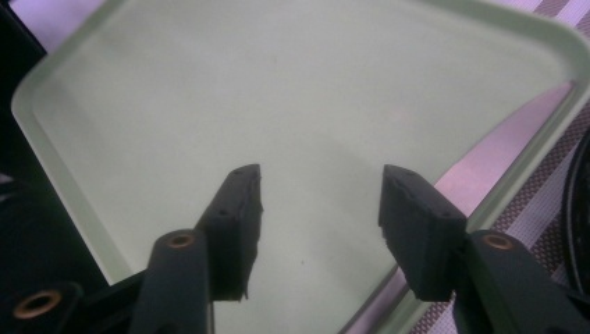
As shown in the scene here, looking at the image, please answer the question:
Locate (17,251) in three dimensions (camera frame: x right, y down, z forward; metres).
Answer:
(-0.206, 0.063, 0.224)

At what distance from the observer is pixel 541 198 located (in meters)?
0.140

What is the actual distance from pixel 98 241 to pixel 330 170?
15.8 centimetres

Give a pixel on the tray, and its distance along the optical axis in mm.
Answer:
[210, 91], 225 mm

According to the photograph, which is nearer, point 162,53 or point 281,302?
point 281,302

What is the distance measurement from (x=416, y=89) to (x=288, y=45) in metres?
0.097

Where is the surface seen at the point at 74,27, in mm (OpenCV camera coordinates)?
(-236, -150, 322)

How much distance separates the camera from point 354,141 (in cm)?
17.6

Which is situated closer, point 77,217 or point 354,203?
point 354,203

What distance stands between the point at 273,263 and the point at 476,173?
4.47 inches

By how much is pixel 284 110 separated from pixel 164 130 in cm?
9.4

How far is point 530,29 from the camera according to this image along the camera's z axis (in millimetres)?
164

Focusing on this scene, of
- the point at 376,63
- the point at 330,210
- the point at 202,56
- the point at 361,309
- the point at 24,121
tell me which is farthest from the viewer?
the point at 24,121

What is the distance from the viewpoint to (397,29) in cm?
19.6

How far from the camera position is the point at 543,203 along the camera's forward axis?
0.455 ft

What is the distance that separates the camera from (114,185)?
219 millimetres

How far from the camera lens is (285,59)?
8.46 inches

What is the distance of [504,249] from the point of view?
6.3cm
